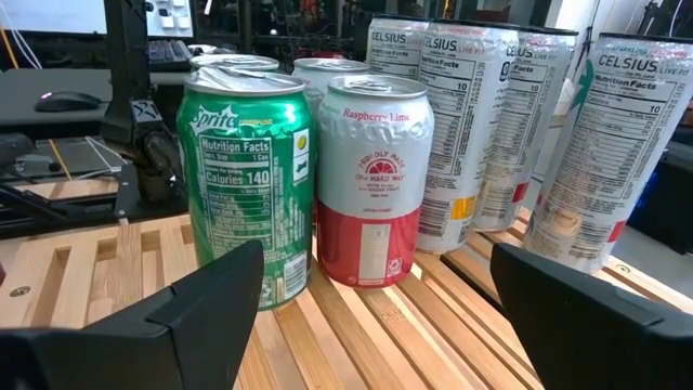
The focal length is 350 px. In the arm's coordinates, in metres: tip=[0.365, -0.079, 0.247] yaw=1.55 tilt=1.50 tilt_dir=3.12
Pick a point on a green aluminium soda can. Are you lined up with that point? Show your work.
Green aluminium soda can: at (246, 130)
Going straight down, the gripper lands: below the picture
Offset right in the picture ≈ -0.057 m
Offset up in the picture ≈ 0.053 m
Picture right, in the arm's axes = (cos(yaw), sin(yaw)) = (cos(1.55), sin(1.55)) = (0.021, 1.000)
Picture up, in the arm's axes = (-sin(yaw), cos(yaw)) = (-1.000, 0.021)
Move = offset right * picture right + offset up * picture up = -0.057 * (0.021, 1.000) + 0.053 * (-1.000, 0.021) = (-0.054, -0.056) m
New position = tip + move = (0.365, -0.079) + (-0.054, -0.056) = (0.311, -0.135) m
Length of the move = sqrt((-0.054)^2 + (-0.056)^2) = 0.078 m
Lined up (within 0.02 m)? 0.078 >= 0.02, so no
